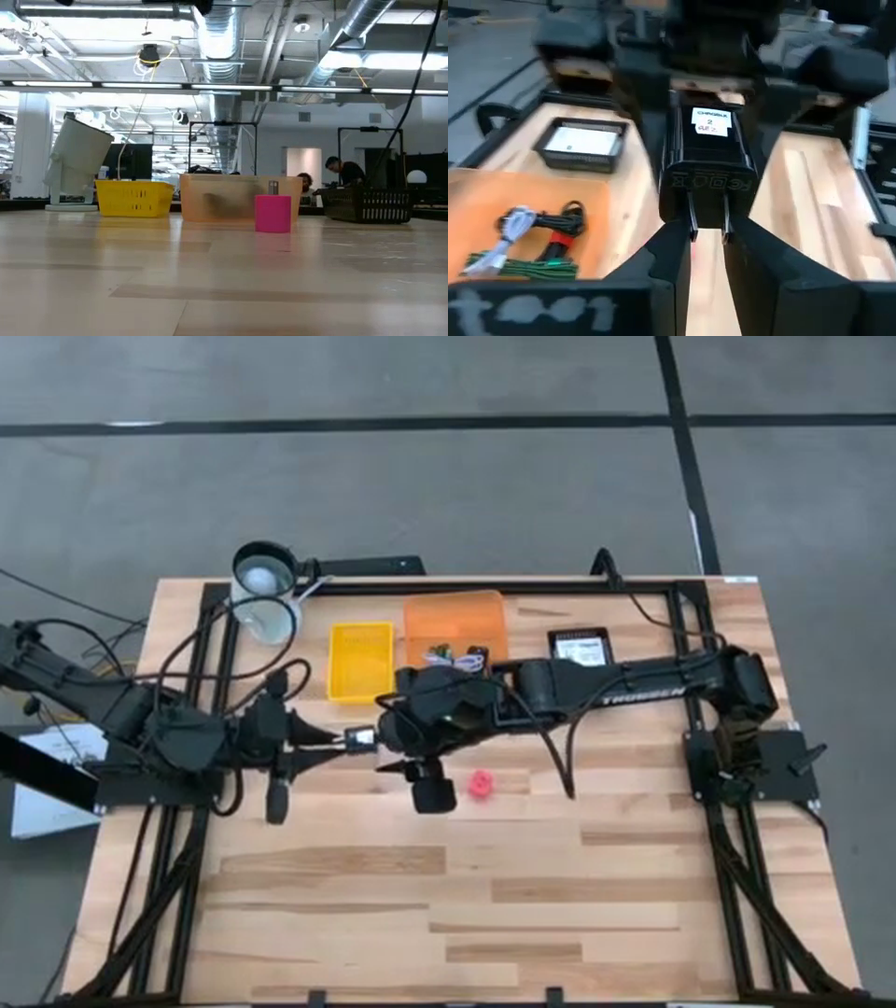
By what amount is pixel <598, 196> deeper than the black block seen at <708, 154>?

around 369 mm

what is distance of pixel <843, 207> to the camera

around 524 mm

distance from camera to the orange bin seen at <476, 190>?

around 490 mm

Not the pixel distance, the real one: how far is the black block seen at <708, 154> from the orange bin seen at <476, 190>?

around 510 mm

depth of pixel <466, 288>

around 36 mm

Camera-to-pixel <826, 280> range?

around 58 mm

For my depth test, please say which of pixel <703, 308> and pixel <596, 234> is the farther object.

pixel <596, 234>

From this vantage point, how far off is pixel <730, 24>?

around 155 mm

